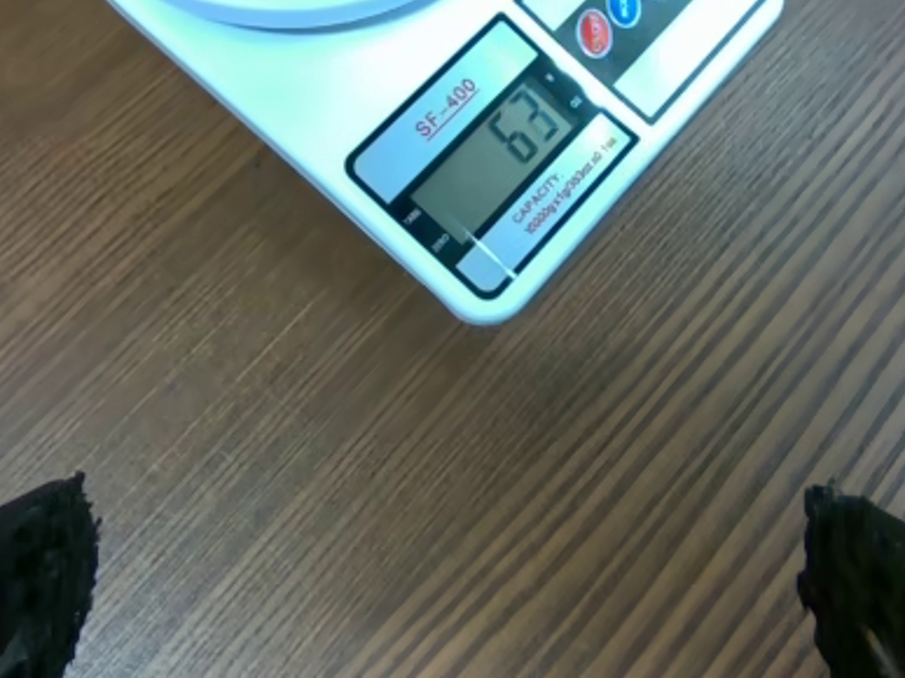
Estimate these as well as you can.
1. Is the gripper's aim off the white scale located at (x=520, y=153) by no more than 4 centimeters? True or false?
true
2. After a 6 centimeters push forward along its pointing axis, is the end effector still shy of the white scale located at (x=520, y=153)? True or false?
true
